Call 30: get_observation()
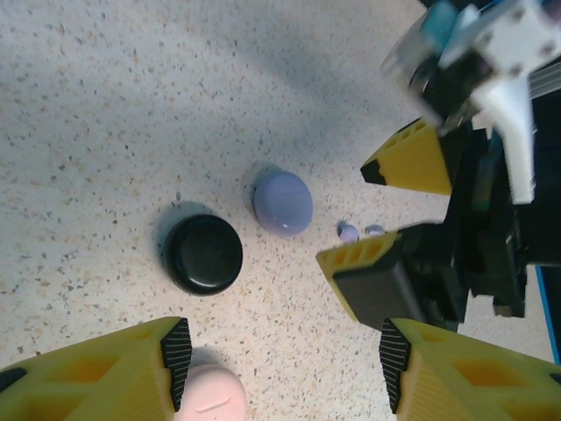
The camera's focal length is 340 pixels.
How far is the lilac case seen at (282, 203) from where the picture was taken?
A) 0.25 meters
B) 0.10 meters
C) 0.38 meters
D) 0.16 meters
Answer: A
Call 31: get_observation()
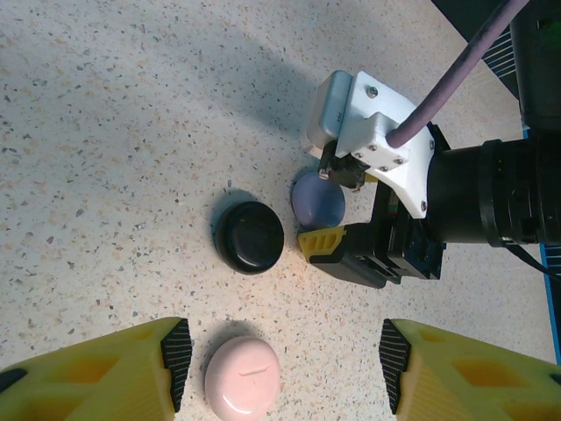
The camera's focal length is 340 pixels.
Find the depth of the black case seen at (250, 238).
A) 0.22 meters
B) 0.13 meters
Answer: A
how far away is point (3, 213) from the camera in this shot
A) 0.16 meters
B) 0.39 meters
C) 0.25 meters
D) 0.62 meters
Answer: A
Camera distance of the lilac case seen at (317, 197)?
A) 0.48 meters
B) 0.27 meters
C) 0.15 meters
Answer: B
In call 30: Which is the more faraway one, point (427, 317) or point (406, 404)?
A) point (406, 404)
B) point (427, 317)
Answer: B
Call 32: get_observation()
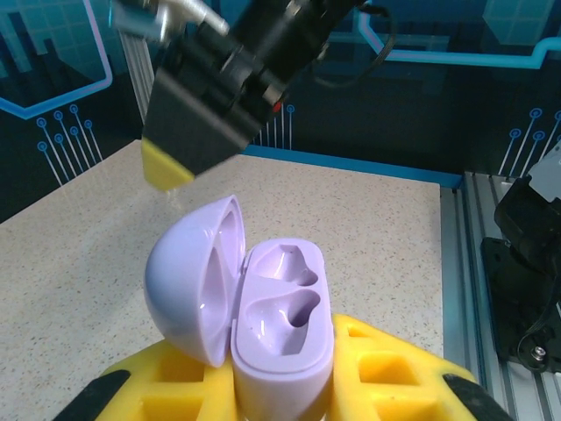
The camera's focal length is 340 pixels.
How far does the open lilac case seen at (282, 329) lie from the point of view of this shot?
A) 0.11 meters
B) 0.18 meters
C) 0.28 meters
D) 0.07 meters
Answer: D
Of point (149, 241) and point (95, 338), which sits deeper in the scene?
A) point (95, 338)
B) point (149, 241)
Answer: B
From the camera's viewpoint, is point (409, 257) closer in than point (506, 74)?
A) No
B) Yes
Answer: B
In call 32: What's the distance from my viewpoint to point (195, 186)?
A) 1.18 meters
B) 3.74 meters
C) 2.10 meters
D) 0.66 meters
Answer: D
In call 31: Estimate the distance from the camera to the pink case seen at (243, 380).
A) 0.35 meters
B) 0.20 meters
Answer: B
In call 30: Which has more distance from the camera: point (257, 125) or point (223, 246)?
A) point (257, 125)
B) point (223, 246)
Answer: A
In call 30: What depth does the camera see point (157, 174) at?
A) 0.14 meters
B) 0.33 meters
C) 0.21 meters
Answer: C
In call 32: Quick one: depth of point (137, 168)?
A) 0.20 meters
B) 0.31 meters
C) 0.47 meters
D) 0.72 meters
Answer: D
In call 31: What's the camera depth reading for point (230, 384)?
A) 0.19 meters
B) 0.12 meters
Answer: A
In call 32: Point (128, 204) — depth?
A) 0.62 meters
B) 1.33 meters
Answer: A
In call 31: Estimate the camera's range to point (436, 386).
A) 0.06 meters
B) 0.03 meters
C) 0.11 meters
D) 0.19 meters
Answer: A
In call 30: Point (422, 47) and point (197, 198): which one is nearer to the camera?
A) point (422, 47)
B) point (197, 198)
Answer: A
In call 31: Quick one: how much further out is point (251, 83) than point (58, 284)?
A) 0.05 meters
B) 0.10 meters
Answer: B
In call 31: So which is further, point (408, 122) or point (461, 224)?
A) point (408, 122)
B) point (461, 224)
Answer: B
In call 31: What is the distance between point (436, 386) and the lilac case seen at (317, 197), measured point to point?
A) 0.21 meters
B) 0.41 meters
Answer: A
